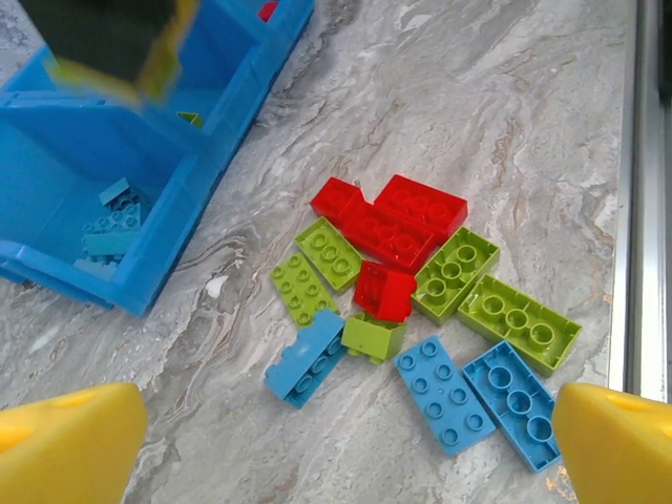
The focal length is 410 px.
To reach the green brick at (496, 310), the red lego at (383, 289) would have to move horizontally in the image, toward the right.
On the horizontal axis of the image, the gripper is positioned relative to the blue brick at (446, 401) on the left.
